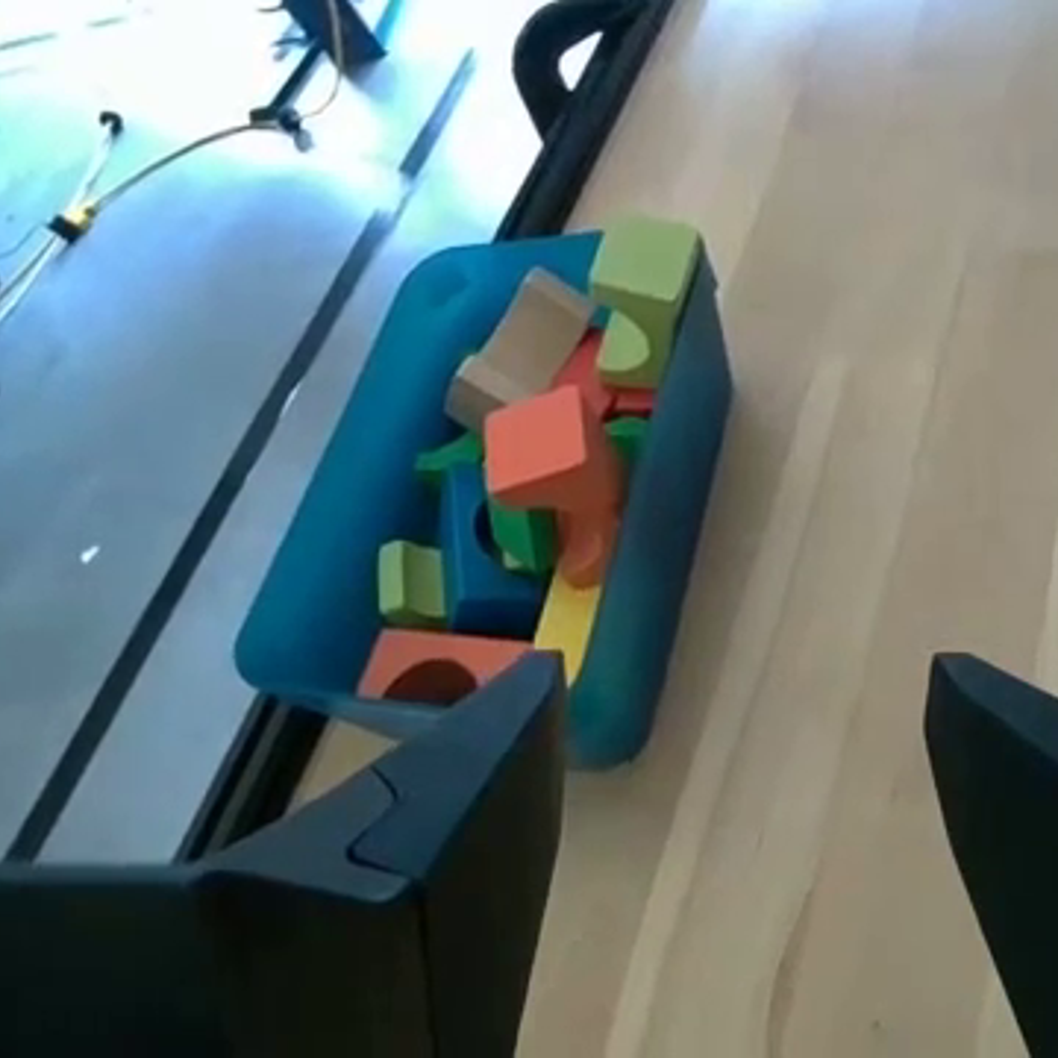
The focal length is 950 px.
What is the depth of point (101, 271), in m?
2.518
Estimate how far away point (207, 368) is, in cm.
210.6
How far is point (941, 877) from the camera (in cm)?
25.8
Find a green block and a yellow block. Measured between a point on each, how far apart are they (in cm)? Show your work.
Green block: at (409, 574), depth ≈ 34.1 cm
Yellow block: at (565, 618), depth ≈ 30.2 cm
Difference across the image ≈ 6.0 cm
Depth difference = 34.1 − 30.2 = 3.9 cm
Straight-line distance = √(difference across the image² + depth difference²) = √(6.0² + 3.9²) = 7.2 cm
